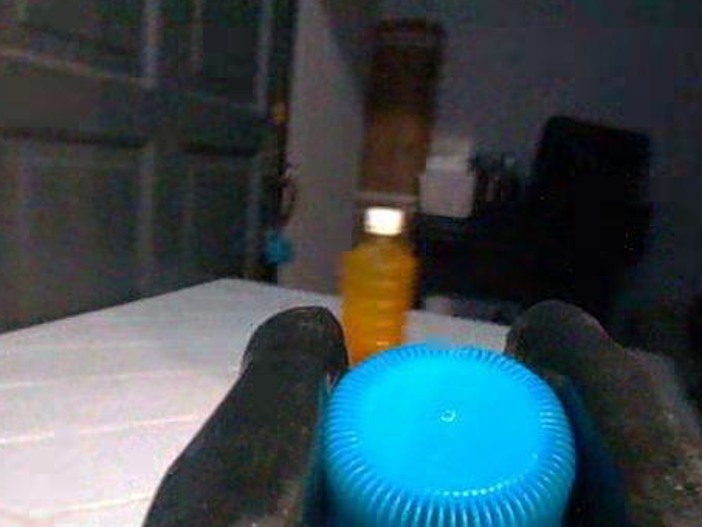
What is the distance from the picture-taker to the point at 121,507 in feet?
1.373

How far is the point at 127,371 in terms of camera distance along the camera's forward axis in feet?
2.195

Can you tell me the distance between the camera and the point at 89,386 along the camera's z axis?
61.6 cm

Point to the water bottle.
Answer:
(447, 504)

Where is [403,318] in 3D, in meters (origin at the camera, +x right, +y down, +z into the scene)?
(0.046, 0.049, 0.551)

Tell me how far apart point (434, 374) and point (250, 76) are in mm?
1205

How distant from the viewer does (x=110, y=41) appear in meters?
0.850

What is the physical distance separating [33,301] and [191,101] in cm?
42.0

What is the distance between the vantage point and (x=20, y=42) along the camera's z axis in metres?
0.714

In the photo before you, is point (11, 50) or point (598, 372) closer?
point (598, 372)

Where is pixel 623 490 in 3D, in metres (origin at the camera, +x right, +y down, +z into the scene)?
(0.026, 0.022, 0.058)

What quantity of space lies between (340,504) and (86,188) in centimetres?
85.0

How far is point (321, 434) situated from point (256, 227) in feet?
4.043

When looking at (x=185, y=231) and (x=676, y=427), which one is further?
(x=185, y=231)

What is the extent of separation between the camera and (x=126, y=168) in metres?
0.902

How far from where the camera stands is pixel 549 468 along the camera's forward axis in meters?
0.065

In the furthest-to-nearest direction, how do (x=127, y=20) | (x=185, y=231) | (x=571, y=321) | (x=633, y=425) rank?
(x=185, y=231) > (x=127, y=20) > (x=571, y=321) > (x=633, y=425)

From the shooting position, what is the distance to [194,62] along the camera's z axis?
3.366ft
